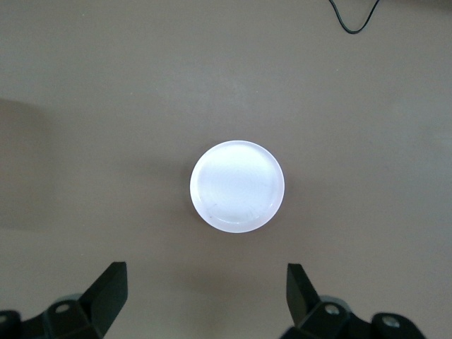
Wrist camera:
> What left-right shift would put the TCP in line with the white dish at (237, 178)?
I'd say 3.4 cm to the right.
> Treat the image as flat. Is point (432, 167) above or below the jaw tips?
In the image, point (432, 167) is above the jaw tips.
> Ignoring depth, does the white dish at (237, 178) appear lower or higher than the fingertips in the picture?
The white dish at (237, 178) is higher in the picture.
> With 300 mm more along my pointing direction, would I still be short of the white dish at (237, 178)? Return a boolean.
True
